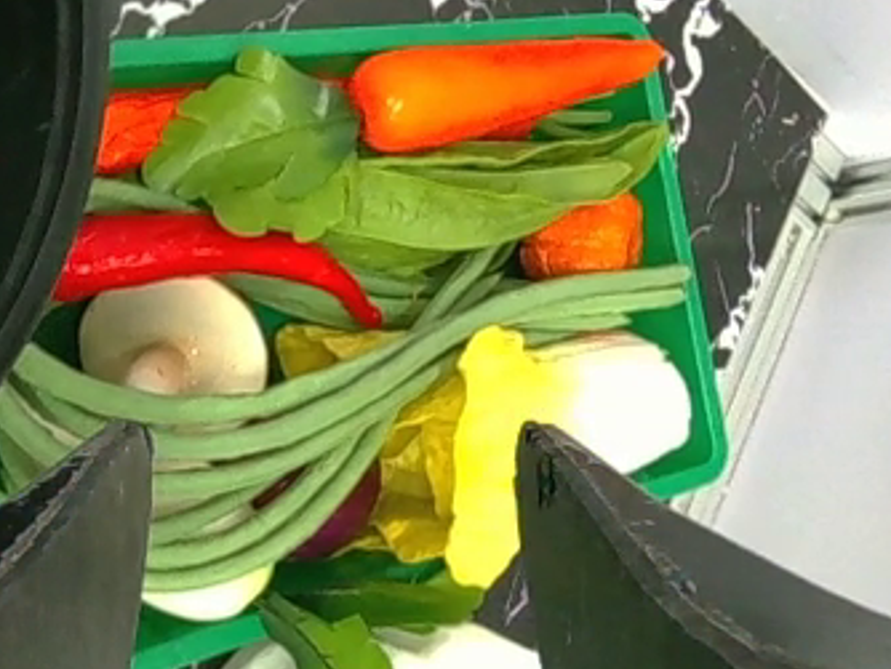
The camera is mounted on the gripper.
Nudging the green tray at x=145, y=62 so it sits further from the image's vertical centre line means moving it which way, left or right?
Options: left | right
left

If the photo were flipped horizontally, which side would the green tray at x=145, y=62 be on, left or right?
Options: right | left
right

